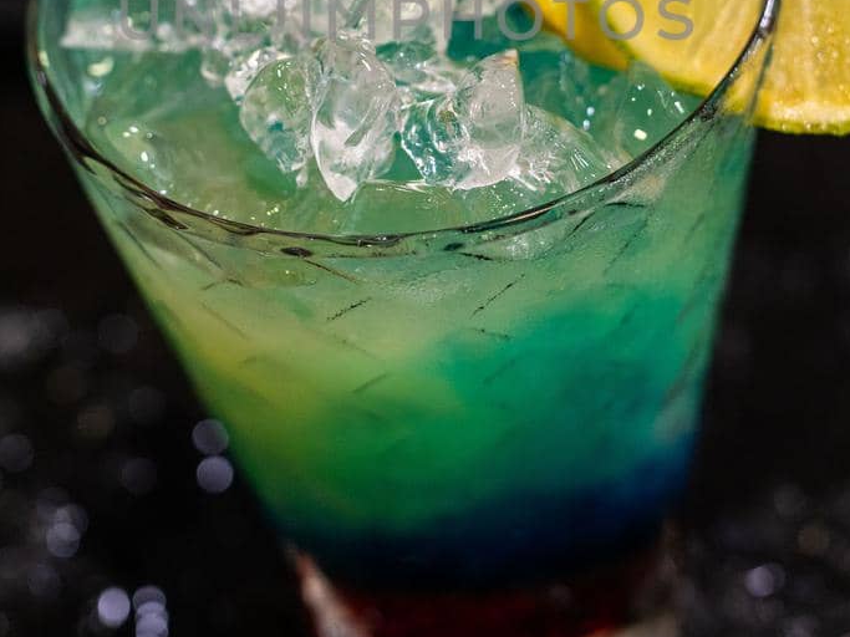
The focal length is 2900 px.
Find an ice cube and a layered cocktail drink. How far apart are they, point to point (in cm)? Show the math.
Ice cube: at (352, 116), depth ≈ 35.8 cm
Layered cocktail drink: at (406, 227), depth ≈ 35.4 cm
Difference in the image plane ≈ 1.5 cm
Depth difference = 35.8 - 35.4 = 0.4 cm
Straight-line distance = √(difference in the image plane² + depth difference²) = √(1.5² + 0.4²) = 1.6 cm
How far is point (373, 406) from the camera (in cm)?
37.7
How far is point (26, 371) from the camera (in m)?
0.49
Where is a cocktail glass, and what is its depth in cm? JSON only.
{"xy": [443, 380], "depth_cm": 37.1}
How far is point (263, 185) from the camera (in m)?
0.37
